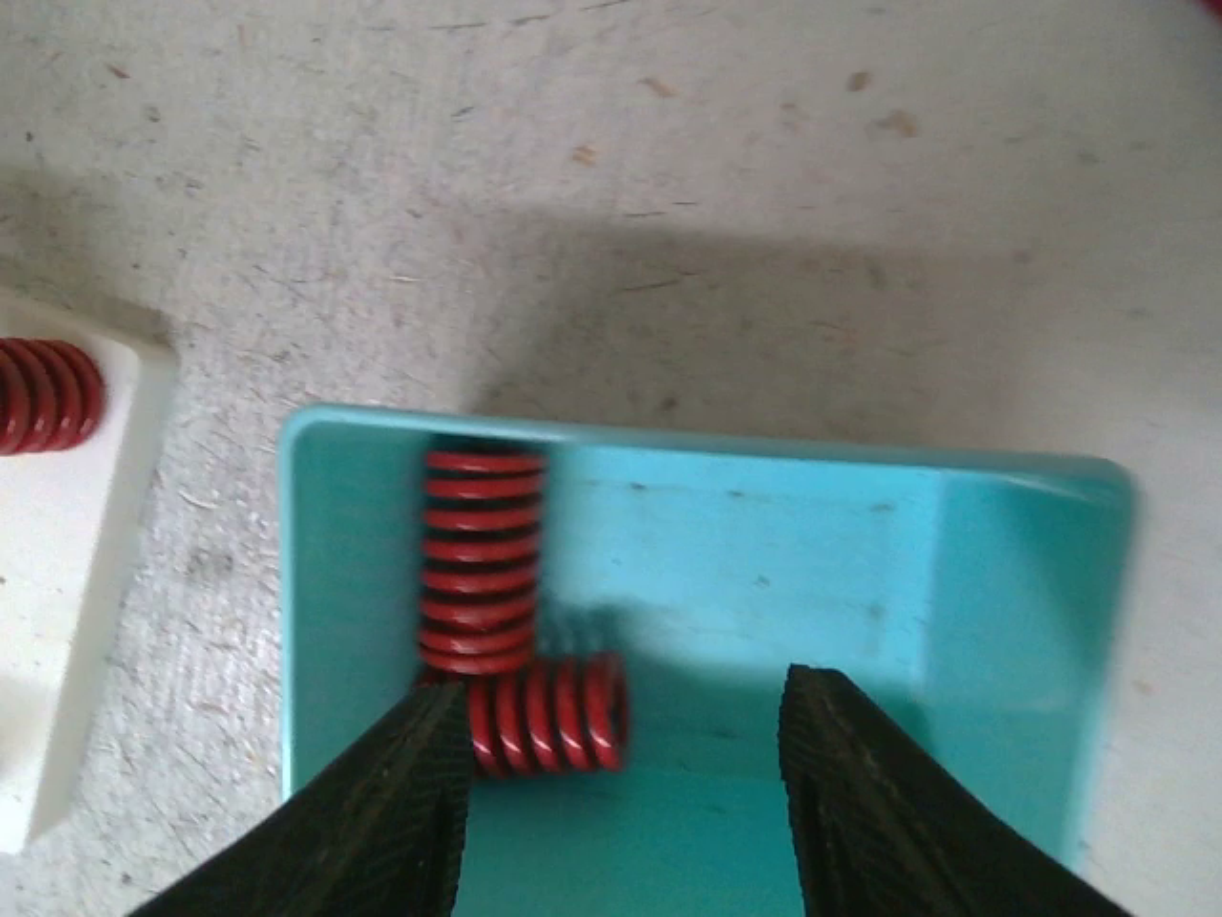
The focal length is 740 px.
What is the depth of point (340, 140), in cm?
19.5
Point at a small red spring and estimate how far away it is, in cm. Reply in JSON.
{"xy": [52, 390], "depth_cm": 18.0}
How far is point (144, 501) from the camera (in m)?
0.213
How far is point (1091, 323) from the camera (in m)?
0.178
